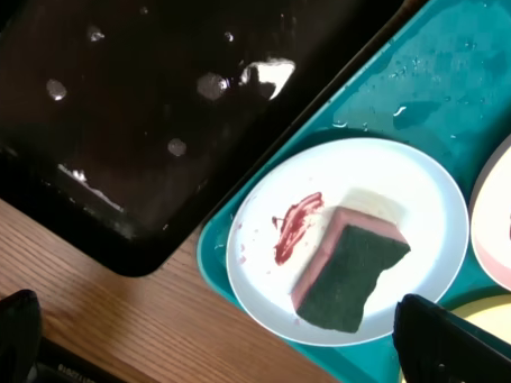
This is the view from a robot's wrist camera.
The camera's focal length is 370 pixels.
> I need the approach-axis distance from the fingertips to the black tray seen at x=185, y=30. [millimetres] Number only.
189
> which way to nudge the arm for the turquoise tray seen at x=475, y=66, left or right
right
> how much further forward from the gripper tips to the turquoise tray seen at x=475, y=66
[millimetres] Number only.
191
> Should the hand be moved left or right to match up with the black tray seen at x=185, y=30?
left
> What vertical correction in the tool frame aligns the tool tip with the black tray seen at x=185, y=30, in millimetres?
up 56
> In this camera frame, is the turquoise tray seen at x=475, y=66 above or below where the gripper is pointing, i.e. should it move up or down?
up
